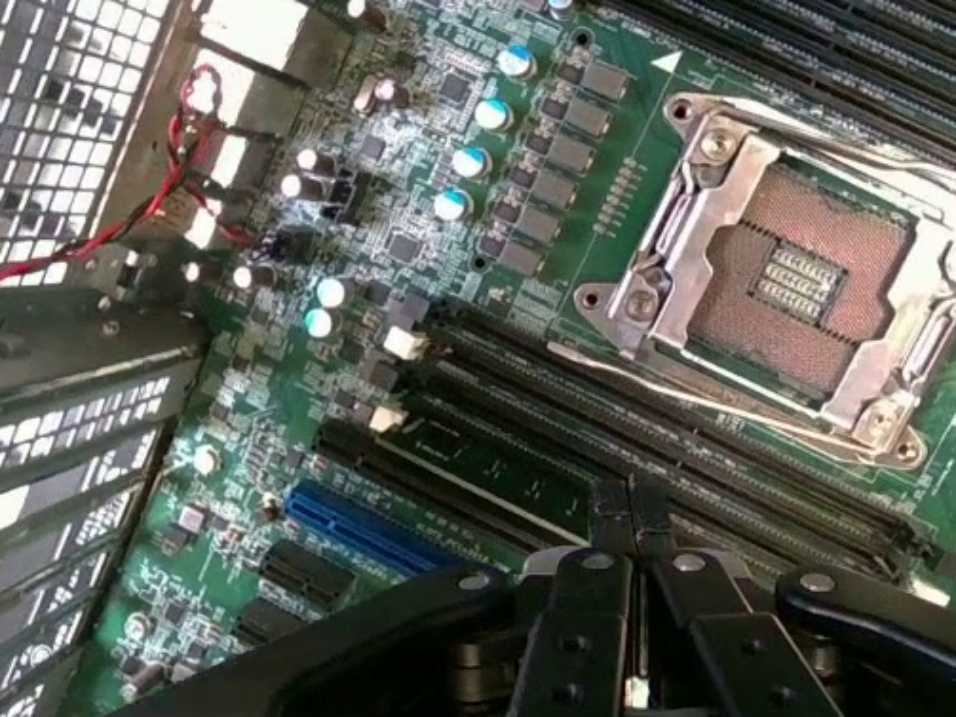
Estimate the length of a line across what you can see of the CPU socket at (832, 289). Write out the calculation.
True span ~ 8.2 cm
Endpoints: (658, 209), (950, 344)
Span in the image = sqrt((950 - 658)**2 + (344 - 209)**2) = 322 px
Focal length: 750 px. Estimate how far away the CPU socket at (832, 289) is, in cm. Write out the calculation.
Depth = focal length * true span / span in the image = 750 * 8.2 / 322 = 19.1 cm
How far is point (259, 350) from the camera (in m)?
0.216
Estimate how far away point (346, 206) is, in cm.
19.9
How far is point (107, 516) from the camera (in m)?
0.210
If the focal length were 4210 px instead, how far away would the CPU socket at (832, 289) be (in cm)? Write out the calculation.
Depth = focal length * true span / span in the image = 4210 * 8.2 / 322 = 107.2 cm
